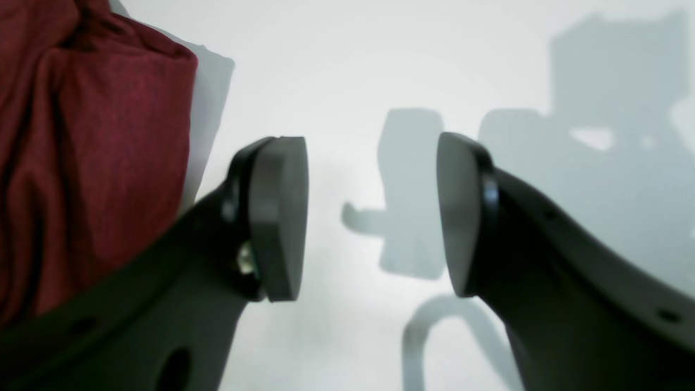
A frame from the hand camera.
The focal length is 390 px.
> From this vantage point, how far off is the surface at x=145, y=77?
Around 0.221 metres
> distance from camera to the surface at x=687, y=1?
Around 0.161 metres
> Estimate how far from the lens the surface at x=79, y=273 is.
Around 0.226 metres
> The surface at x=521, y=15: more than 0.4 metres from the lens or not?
No
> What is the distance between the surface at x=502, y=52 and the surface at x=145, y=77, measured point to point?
Around 0.195 metres
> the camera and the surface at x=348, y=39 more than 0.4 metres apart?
No
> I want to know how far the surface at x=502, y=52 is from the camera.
Around 0.185 metres
